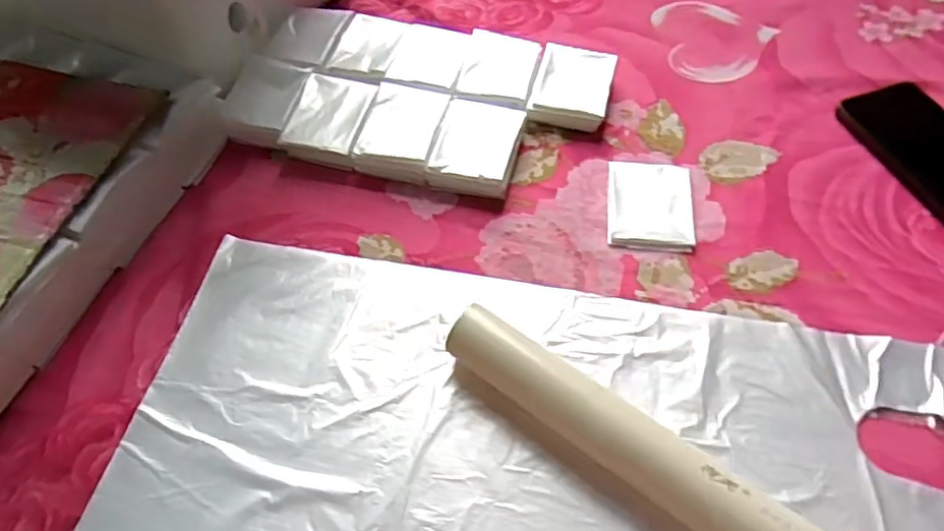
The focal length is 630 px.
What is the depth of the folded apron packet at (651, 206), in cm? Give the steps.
Edges: (651, 163), (651, 250)
Actual span ≈ 6.8 cm
Span in pixels = 250 - 163 = 87 px
Depth = focal length * actual span / span in pixels = 630 * 6.8 / 87 = 49.2 cm
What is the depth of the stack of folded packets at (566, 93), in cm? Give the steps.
Edges: (581, 48), (564, 128)
Actual span ≈ 7.4 cm
Span in pixels = sqrt((581 - 564)^2 + (128 - 48)^2) = 82 px
Depth = focal length * actual span / span in pixels = 630 * 7.4 / 82 = 56.9 cm
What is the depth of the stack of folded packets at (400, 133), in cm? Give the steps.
Edges: (412, 87), (384, 178)
Actual span ≈ 8.3 cm
Span in pixels = sqrt((412 - 384)^2 + (178 - 87)^2) = 95 px
Depth = focal length * actual span / span in pixels = 630 * 8.3 / 95 = 55.0 cm
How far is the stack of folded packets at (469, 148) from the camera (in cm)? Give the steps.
Edges: (485, 103), (464, 194)
Actual span ≈ 7.9 cm
Span in pixels = sqrt((485 - 464)^2 + (194 - 103)^2) = 93 px
Depth = focal length * actual span / span in pixels = 630 * 7.9 / 93 = 53.5 cm
